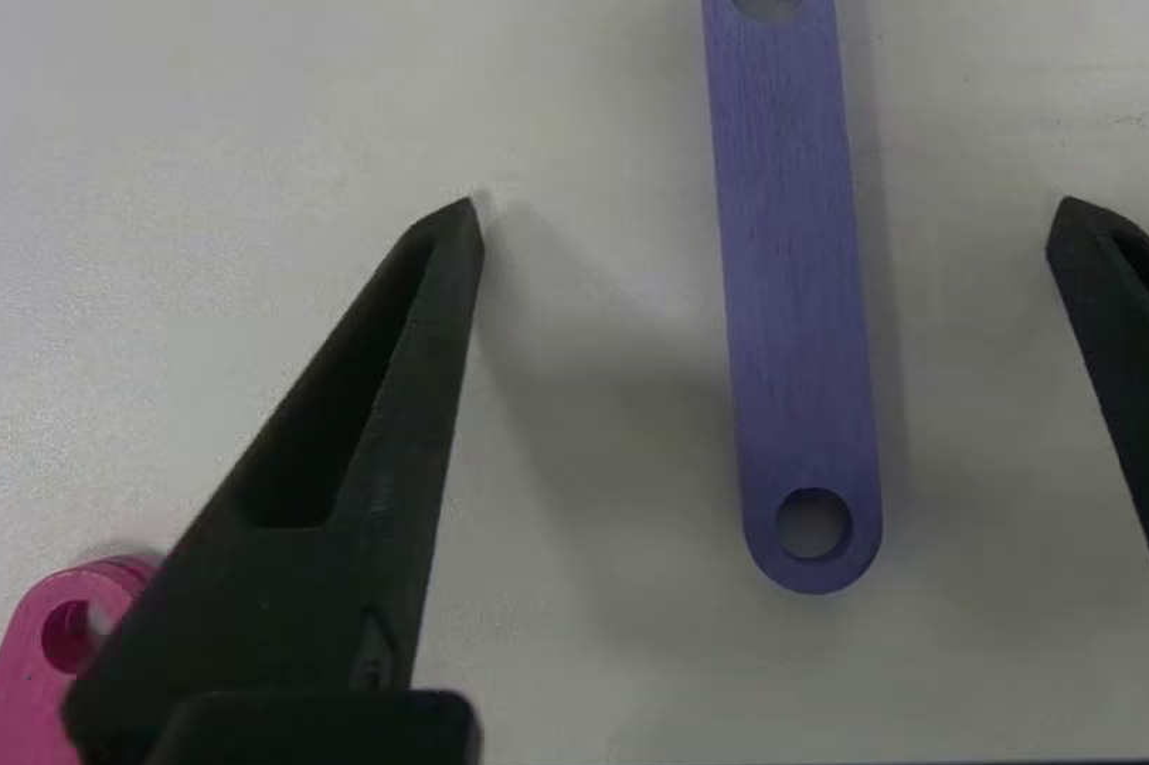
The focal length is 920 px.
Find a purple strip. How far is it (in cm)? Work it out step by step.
Pixel: (796, 327)
Endpoints: (722, 266), (858, 255)
Apparent size = √((858 - 722)² + (266 - 255)²) = 136 px
Real size ≈ 1.8 cm
Distance = focal length × real size / apparent size = 920 × 1.8 / 136 = 12.2 cm
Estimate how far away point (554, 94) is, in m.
0.131
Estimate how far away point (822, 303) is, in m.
0.119
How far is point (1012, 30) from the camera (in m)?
0.131
